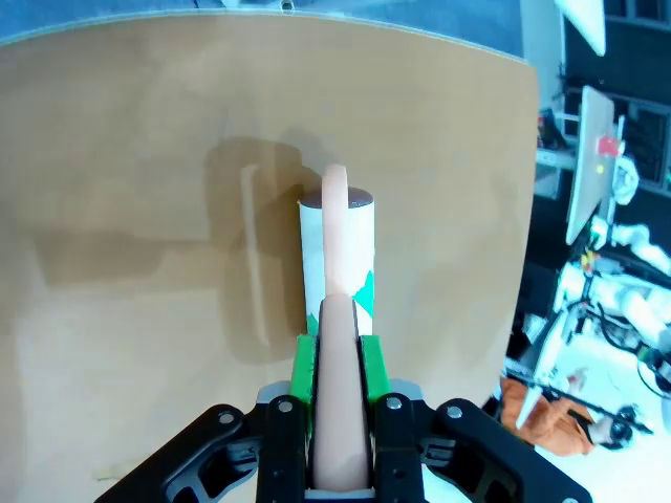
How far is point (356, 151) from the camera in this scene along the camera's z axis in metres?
0.238

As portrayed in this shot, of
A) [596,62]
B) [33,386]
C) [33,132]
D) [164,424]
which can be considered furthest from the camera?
[596,62]

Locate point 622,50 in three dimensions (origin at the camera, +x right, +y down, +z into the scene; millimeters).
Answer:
(2937, -2113, 2650)

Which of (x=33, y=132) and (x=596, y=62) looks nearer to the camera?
(x=33, y=132)

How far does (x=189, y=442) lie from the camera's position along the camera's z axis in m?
0.083

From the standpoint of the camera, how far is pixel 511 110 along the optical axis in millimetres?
401

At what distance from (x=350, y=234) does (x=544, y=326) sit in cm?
171.0

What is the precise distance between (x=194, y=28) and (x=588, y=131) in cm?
145.4

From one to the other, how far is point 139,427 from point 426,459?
0.159 meters

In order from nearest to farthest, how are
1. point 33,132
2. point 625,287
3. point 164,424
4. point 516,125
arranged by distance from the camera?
point 33,132 → point 164,424 → point 516,125 → point 625,287

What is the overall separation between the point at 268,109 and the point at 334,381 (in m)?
0.139

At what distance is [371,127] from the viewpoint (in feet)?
0.790

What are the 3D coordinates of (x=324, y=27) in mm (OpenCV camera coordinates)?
(-6, -132, 191)

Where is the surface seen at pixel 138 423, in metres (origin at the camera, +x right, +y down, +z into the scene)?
(-0.107, 0.091, 0.175)

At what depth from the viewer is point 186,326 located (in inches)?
7.27

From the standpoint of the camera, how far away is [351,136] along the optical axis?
23.0 cm

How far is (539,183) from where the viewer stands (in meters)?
2.048

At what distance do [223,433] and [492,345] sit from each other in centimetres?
57.0

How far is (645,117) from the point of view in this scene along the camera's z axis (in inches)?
105.56

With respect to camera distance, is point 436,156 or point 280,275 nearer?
point 280,275

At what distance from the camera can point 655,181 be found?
2.754 m

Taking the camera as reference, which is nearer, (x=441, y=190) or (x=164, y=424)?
(x=164, y=424)

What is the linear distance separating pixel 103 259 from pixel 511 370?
1841 millimetres
